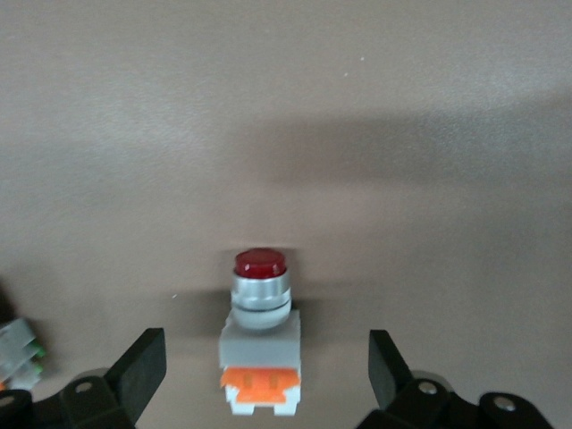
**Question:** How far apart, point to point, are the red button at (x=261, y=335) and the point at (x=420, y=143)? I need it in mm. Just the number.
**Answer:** 116

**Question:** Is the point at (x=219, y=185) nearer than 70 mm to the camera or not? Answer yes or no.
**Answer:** no

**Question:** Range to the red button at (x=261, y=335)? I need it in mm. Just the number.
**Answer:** 158

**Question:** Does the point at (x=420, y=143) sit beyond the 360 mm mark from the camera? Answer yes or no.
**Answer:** no

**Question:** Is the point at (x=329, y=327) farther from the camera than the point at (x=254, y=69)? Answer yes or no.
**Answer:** yes

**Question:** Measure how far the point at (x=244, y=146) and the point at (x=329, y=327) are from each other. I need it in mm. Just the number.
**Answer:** 105

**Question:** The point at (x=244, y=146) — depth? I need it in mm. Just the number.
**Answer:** 163

